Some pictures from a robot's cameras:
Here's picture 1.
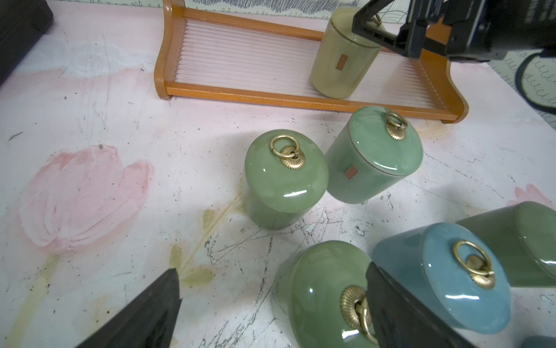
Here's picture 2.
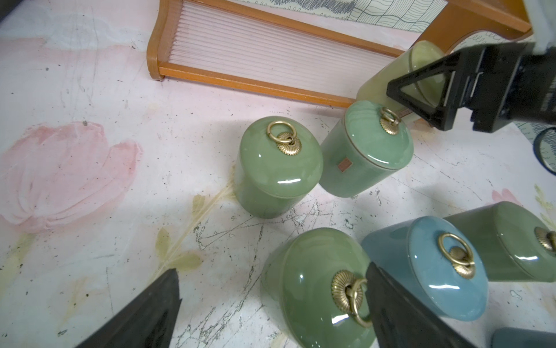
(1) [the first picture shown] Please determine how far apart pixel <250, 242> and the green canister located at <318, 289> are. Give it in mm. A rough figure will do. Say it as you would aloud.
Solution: One hundred millimetres
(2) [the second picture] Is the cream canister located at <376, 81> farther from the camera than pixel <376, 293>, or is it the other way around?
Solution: The cream canister located at <376, 81>
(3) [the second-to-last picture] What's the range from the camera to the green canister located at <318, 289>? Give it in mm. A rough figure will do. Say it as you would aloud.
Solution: One hundred twenty-three millimetres
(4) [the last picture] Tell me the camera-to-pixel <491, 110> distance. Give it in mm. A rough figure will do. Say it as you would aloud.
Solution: One hundred sixty-three millimetres
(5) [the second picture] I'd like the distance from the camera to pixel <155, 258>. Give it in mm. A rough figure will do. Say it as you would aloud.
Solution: One hundred seventy-five millimetres
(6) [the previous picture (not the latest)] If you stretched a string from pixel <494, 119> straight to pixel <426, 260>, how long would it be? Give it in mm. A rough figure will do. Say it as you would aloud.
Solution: Four hundred fifty-one millimetres
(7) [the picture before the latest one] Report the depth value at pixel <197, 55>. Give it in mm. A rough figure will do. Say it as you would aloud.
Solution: Three hundred thirteen millimetres
